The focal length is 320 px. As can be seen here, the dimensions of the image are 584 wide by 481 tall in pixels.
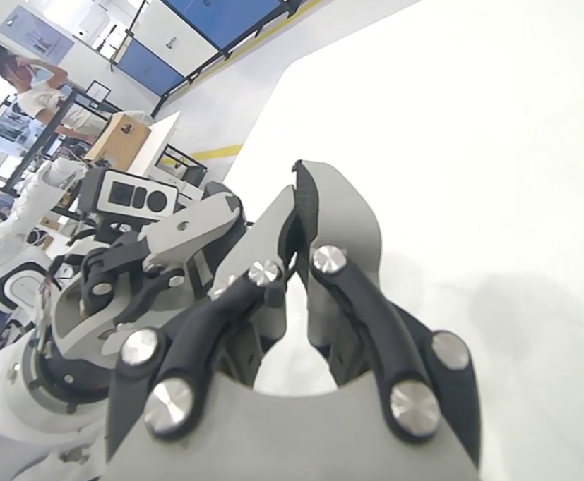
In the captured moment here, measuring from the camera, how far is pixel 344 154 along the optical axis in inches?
14.89

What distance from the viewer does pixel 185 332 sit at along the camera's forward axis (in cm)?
7.7

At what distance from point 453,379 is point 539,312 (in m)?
0.169

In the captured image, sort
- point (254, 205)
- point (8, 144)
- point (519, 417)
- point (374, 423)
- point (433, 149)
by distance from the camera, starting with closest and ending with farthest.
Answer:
point (374, 423), point (519, 417), point (433, 149), point (254, 205), point (8, 144)

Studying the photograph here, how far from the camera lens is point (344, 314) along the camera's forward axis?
8.5 centimetres

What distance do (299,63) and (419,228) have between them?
19.46 inches

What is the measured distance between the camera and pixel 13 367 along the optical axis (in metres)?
0.238

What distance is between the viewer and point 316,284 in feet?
0.295

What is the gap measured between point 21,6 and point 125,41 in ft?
3.592

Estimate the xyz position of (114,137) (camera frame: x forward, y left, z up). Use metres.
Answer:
(1.795, 0.995, 0.601)

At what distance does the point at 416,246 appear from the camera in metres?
0.264

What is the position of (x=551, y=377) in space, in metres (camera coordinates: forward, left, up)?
(0.177, -0.143, -0.073)

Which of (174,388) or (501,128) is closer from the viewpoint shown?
(174,388)

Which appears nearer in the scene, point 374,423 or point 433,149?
point 374,423

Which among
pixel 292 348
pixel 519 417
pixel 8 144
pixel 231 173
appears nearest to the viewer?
pixel 519 417

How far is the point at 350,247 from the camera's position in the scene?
0.096 m

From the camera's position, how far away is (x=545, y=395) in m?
0.177

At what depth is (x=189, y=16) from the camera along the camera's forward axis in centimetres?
319.5

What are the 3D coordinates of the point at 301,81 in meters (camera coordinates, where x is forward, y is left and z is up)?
(0.553, -0.019, 0.304)

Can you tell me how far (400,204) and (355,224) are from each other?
21.1 centimetres

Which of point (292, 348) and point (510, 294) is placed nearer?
point (510, 294)

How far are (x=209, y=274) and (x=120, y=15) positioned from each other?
5.874 m

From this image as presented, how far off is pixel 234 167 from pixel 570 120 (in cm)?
53.1
